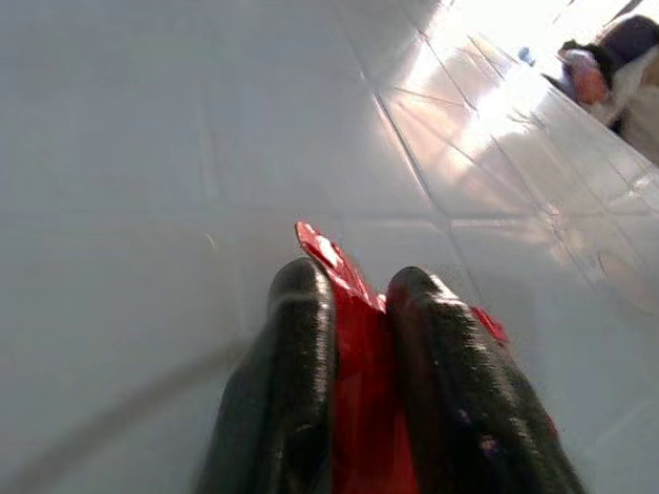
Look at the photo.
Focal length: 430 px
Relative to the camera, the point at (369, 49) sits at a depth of 27.8 cm.
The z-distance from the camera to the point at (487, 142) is 28.2 cm.
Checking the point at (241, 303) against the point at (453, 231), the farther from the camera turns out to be the point at (453, 231).
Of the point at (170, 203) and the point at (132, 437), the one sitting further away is the point at (170, 203).
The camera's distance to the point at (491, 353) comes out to 7.0 cm.
